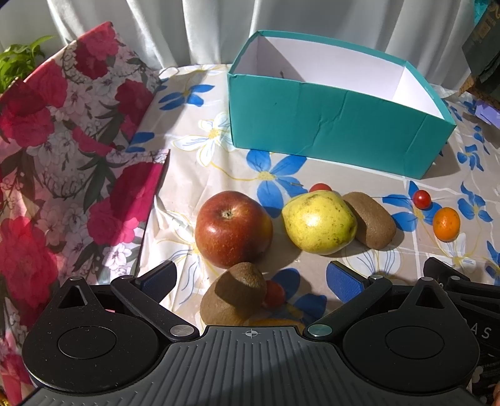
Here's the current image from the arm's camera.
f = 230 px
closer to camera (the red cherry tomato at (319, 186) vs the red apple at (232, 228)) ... the red apple
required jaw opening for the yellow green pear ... 2.3 inches
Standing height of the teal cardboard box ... 4.3 inches
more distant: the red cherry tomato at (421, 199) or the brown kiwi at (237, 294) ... the red cherry tomato
